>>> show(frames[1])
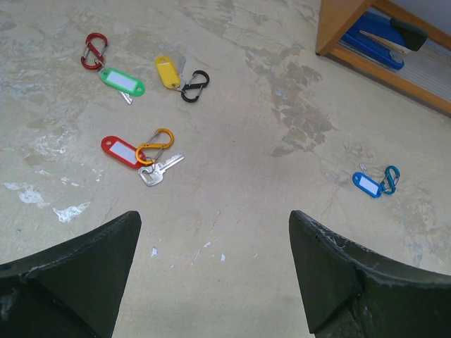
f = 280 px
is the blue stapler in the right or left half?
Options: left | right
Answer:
right
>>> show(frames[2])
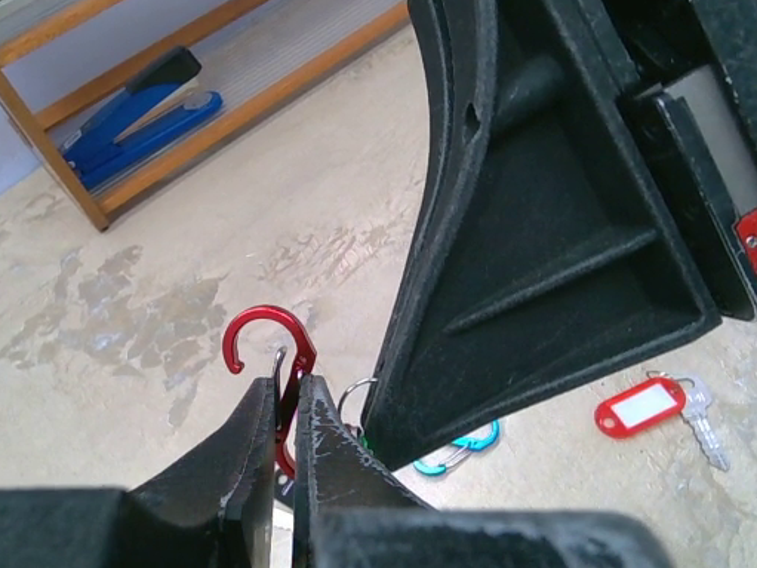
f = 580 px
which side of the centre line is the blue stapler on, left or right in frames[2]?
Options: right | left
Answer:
left
